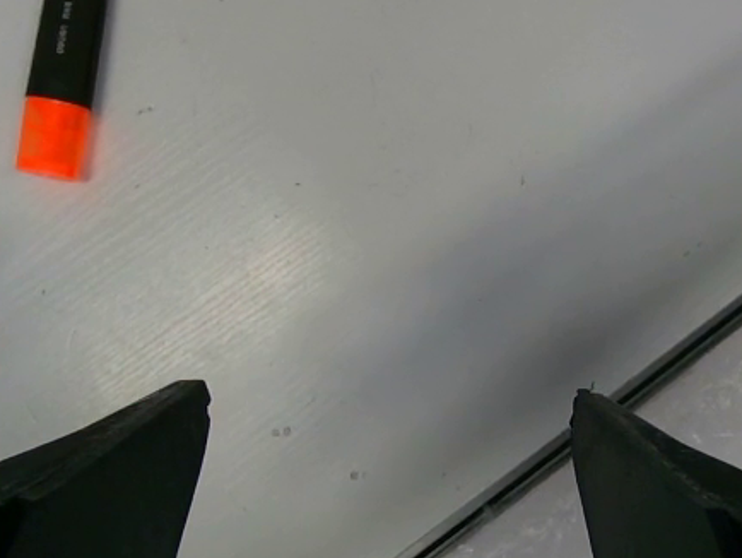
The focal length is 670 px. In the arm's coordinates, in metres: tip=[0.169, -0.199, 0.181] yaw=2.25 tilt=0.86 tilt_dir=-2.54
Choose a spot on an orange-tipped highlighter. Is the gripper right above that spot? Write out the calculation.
Orange-tipped highlighter: pixel (57, 124)
Where the gripper would land: (367, 350)
Gap right in the image ≈ -0.134 m
Gap up in the image ≈ 0.098 m
Image right, in the arm's axes = (cos(yaw), sin(yaw)) = (cos(2.25), sin(2.25)) = (-0.628, 0.778)
Image up, in the arm's axes = (-sin(yaw), cos(yaw)) = (-0.778, -0.628)
Move = gap right · image right + gap up · image up = -0.134 · (-0.628, 0.778) + 0.098 · (-0.778, -0.628) = (0.008, -0.166) m
Target = tip + move = (0.169, -0.199) + (0.008, -0.166) = (0.177, -0.365) m
Distance to move = √(0.008² + (-0.166)²) = 0.166 m
Lined up (within 0.02 m)? 0.166 ≥ 0.02, so no
